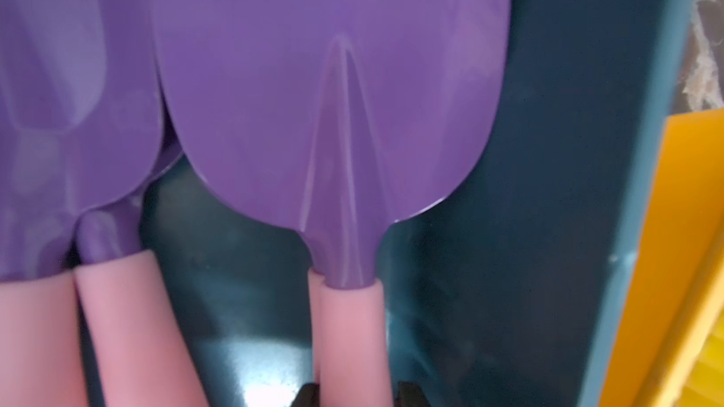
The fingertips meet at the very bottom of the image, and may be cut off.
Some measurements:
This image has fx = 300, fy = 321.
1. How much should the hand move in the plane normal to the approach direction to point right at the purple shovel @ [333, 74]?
left: 0.2 in / up: 3.4 in
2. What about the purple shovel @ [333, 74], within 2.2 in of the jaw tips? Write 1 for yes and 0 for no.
0
